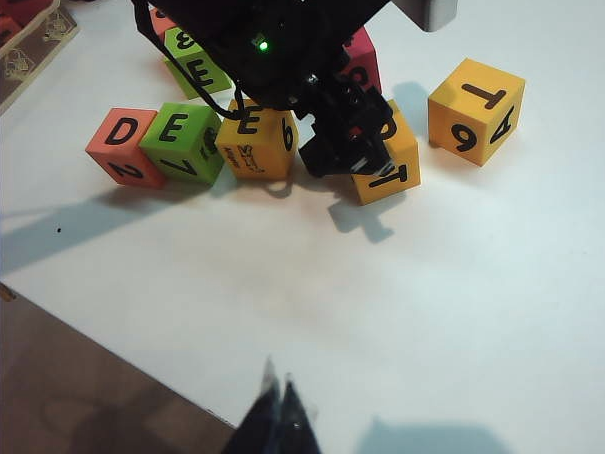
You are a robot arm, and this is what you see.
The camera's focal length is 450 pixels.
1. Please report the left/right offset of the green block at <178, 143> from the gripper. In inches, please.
4.6 in left.
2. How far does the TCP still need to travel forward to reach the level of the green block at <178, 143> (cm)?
~28.6 cm.
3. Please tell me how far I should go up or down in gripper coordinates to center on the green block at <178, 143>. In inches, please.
2.6 in down.
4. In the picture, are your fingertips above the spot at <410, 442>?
Yes.
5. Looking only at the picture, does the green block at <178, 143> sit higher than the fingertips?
Yes.
